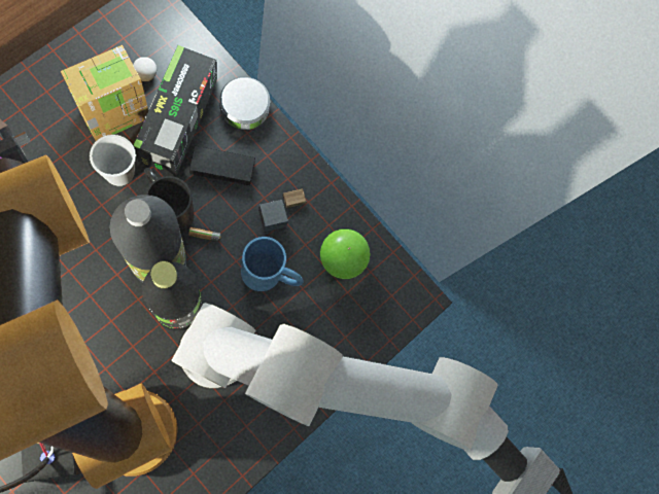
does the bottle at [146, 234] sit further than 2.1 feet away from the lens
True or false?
True.

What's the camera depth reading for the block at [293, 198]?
Around 4.1 feet.

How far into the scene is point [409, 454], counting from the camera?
Around 6.6 feet.

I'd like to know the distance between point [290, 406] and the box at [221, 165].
Around 1.7 feet.

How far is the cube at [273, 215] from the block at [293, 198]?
Around 0.2 feet.

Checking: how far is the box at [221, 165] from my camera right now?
Around 4.0 feet.

